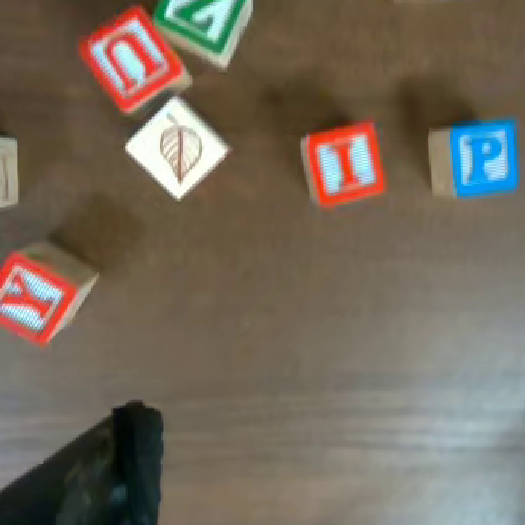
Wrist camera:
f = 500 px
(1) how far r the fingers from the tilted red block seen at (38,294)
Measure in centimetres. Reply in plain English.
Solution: The gap is 16.6 centimetres.
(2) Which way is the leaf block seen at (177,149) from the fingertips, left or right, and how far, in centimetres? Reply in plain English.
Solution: 6.4 centimetres left, roughly.
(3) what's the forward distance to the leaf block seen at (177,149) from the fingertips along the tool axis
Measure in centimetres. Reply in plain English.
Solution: Around 12.9 centimetres to go.
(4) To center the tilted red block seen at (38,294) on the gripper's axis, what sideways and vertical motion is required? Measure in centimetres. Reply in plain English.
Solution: You'd move 12.3 centimetres left and 3.4 centimetres down.
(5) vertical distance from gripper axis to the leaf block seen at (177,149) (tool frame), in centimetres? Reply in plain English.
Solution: Approximately 2.1 centimetres up.
